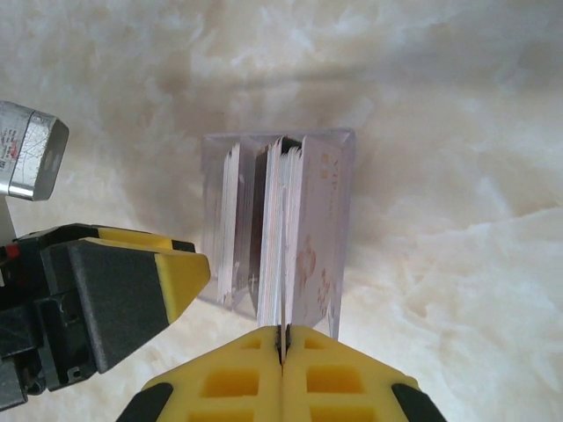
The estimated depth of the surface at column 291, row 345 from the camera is 8 cm.
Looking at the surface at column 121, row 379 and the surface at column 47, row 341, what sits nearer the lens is the surface at column 47, row 341.
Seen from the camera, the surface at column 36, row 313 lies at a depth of 15 cm.
